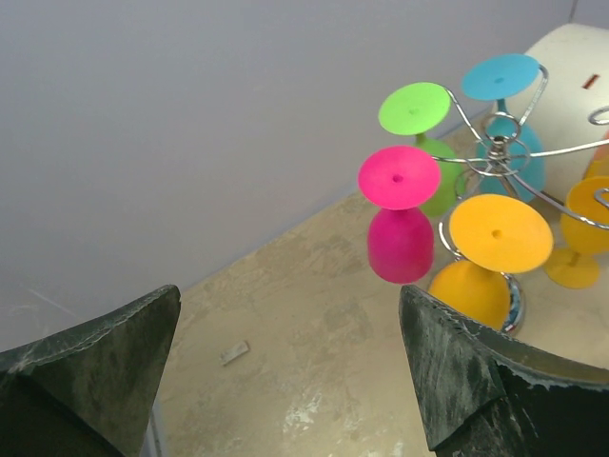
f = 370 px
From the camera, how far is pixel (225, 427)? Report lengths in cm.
59.3 centimetres
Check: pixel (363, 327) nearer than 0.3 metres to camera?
no
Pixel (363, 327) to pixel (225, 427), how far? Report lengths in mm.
277 millimetres
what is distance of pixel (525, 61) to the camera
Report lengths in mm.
385 millimetres
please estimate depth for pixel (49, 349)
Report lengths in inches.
3.2 inches
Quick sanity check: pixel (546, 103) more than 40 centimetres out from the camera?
yes
